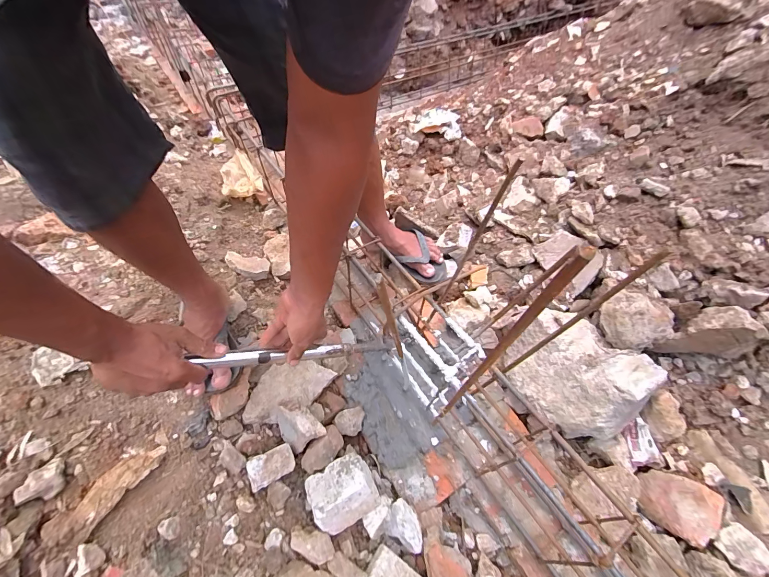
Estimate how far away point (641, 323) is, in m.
0.634
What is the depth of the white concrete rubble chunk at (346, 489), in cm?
56.6
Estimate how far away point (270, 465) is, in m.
0.566
